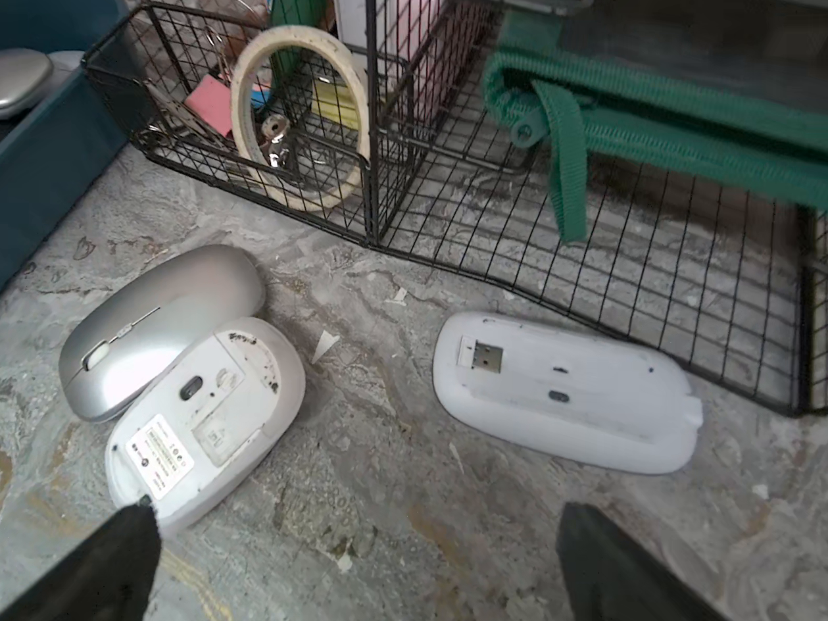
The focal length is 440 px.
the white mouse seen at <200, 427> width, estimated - 0.060 meters
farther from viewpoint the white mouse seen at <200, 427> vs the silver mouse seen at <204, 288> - The silver mouse
